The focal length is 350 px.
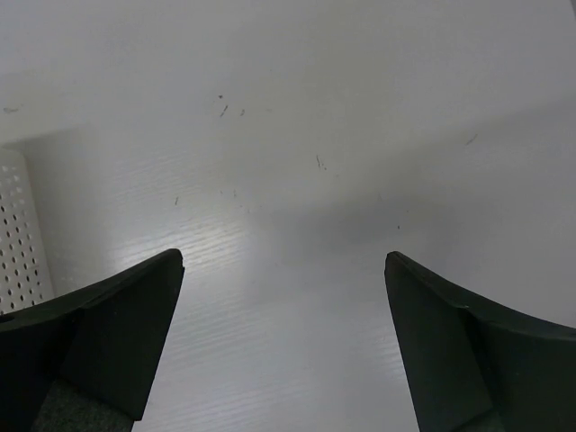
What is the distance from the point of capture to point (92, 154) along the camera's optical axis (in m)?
0.278

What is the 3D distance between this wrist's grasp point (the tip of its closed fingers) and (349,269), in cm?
14.0

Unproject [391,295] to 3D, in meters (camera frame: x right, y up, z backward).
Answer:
(0.038, -0.033, -0.140)

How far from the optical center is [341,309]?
278mm

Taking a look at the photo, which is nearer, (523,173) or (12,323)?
(12,323)

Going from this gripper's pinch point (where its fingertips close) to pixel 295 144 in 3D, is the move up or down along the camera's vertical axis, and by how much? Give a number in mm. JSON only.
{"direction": "up", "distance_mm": 73}

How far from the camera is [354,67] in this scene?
281mm

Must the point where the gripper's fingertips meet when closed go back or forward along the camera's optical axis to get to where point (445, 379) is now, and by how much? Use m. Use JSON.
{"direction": "back", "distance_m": 0.060}

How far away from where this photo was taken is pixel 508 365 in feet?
0.205

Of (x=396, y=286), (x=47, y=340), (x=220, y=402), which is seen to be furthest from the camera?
(x=220, y=402)

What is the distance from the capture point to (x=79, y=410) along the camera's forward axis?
8.1cm

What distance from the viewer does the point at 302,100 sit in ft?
0.918

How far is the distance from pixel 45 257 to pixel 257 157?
18.6cm

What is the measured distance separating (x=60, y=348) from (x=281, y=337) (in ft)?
0.716

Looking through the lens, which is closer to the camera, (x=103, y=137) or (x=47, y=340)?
(x=47, y=340)

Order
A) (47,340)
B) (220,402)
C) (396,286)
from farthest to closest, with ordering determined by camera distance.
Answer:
(220,402) → (396,286) → (47,340)

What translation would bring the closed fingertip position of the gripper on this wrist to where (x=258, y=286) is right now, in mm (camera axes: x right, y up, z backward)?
(-23, -38, -129)

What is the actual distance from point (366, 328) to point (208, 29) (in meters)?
0.269

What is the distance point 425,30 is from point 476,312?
27.0cm

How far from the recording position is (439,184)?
0.918 feet

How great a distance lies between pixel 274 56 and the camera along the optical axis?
280 mm

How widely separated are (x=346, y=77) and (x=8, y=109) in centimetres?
27.0

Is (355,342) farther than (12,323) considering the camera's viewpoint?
Yes

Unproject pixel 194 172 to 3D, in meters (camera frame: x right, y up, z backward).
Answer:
(-0.080, 0.032, -0.279)

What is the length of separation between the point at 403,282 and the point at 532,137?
0.235 meters

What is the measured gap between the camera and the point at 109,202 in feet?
0.912

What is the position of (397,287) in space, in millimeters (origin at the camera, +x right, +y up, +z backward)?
(38, -28, -132)
